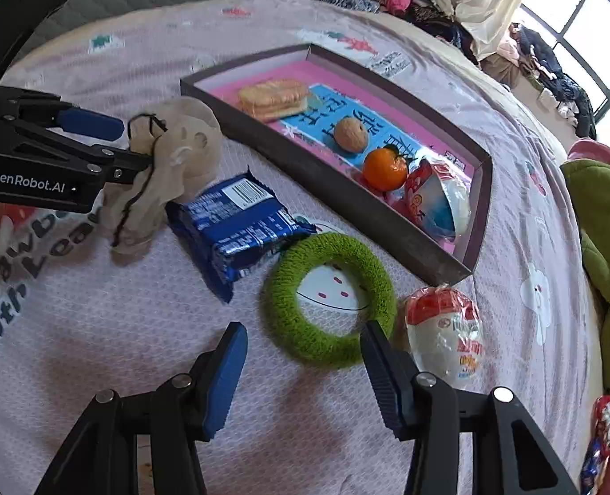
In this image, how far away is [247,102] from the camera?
208 millimetres

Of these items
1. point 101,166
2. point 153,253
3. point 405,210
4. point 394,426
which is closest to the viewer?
point 394,426

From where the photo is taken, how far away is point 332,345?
0.403ft

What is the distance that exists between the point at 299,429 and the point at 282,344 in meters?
0.046

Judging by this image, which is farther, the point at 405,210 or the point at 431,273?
the point at 405,210

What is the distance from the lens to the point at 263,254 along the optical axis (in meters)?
0.147

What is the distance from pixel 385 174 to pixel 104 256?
0.208m

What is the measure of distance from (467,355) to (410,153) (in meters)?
0.225

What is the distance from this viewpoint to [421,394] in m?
0.070

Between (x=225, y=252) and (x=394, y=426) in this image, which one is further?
(x=225, y=252)

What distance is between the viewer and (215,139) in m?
0.133

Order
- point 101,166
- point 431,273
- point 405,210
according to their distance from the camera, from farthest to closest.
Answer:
point 405,210, point 431,273, point 101,166

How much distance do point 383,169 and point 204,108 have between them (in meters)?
0.141

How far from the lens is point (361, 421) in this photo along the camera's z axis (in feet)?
0.406

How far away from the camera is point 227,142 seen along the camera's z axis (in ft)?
0.676

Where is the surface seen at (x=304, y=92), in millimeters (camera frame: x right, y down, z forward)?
(-1, -152, 236)

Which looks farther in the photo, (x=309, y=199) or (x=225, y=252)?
(x=309, y=199)

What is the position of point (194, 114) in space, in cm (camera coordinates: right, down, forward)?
(-6.5, -7.9, 13.7)

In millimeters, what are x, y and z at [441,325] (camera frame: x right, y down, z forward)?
(70, 40, 124)

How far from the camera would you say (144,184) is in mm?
121

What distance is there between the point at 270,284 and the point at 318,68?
33.2 cm

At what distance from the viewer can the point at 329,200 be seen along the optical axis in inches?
8.00

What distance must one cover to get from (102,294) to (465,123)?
0.525m
